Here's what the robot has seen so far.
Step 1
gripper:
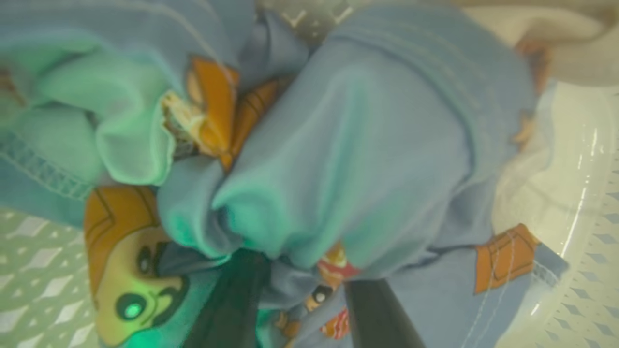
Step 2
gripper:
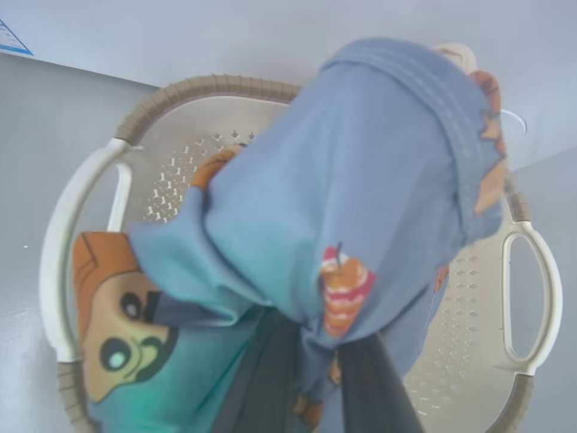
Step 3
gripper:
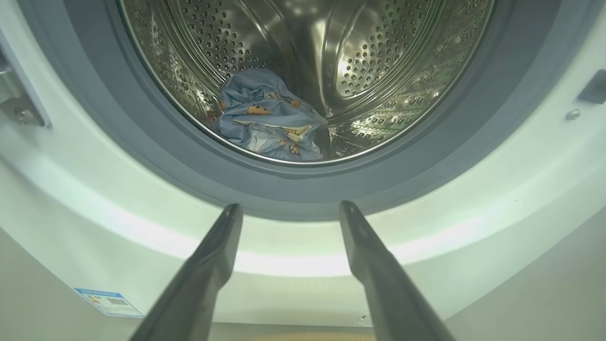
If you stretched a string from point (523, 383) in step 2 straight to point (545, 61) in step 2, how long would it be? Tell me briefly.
About 8.6 inches, straight-line.
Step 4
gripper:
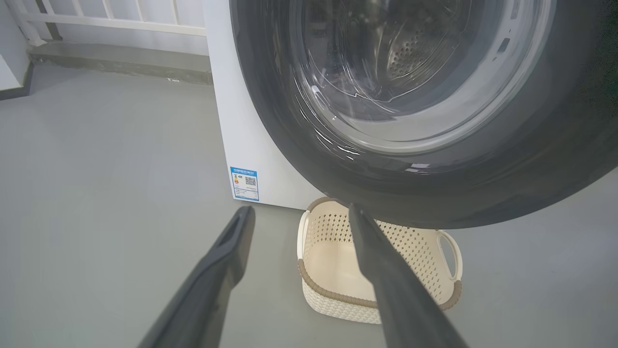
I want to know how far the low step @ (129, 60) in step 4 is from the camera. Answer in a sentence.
That's 44.6 inches.
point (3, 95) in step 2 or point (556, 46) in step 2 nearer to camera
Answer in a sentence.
Point (556, 46) in step 2 is nearer the lens.
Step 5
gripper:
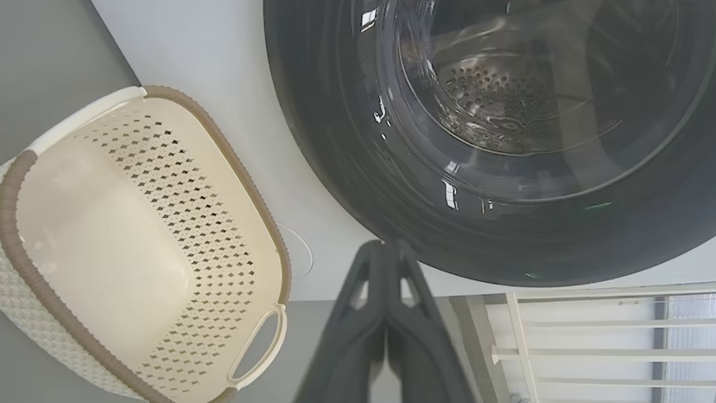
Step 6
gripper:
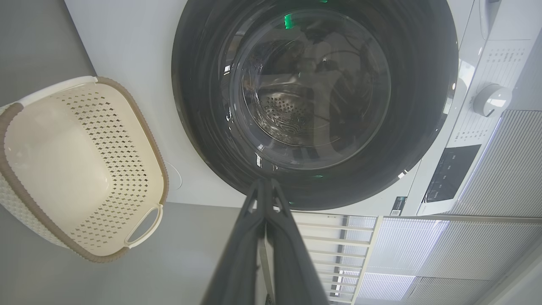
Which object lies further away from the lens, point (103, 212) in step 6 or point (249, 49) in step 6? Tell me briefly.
Probably point (103, 212) in step 6.
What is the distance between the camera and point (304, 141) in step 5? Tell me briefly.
Approximately 16.1 inches.
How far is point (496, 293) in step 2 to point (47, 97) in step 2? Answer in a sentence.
It's about 16.8 inches.
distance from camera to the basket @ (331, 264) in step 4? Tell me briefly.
Roughly 20.9 inches from the viewpoint.
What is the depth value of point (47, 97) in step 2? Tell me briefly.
Close to 11.5 inches.
